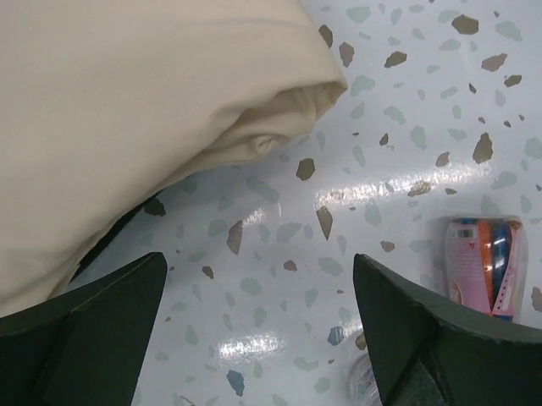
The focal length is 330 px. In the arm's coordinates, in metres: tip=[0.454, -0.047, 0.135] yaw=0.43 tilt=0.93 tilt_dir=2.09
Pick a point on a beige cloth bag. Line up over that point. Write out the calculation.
Beige cloth bag: at (129, 96)
Where the gripper would land: (281, 248)
Gap right in the picture ≈ -0.048 m
Gap up in the picture ≈ 0.066 m
Picture right, in the arm's axes = (cos(yaw), sin(yaw)) = (cos(0.43), sin(0.43)) = (0.909, 0.417)
Picture up, in the arm's axes = (-sin(yaw), cos(yaw)) = (-0.417, 0.909)
Move = gap right × picture right + gap up × picture up = -0.048 × (0.909, 0.417) + 0.066 × (-0.417, 0.909) = (-0.071, 0.040) m
Target = tip + move = (0.454, -0.047) + (-0.071, 0.040) = (0.383, -0.007) m
Distance to move = √((-0.071)² + 0.040²) = 0.081 m
Lined up before moving (within 0.02 m)? 0.081 ≥ 0.02, so no
